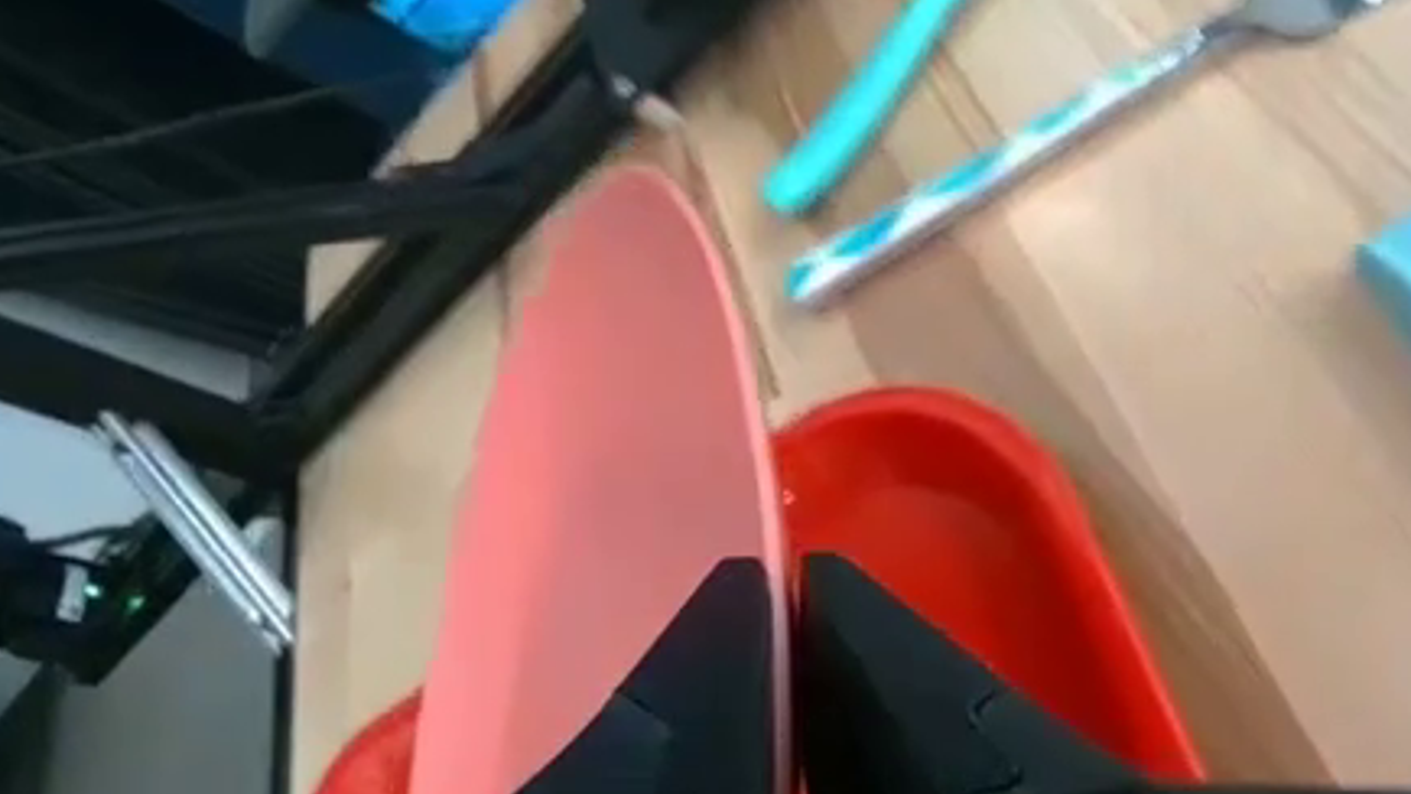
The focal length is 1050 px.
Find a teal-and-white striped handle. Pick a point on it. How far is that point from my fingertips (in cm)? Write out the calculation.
Where the fingertips would meet: at (773, 596), depth ≈ 10.9 cm
Teal-and-white striped handle: at (924, 213), depth ≈ 31.1 cm
Ahead = object depth - fingertip depth = 31.1 - 10.9 = 20.2 cm
Right of the fingertips ≈ 6.4 cm
Down from the fingertips ≈ -7.9 cm
Total distance = √(ahead² + right² + down²) = √(20.2² + 6.4² + (-7.9)²) = 22.6 cm
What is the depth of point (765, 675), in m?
0.078
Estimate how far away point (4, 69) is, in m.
2.156
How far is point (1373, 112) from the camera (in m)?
0.231
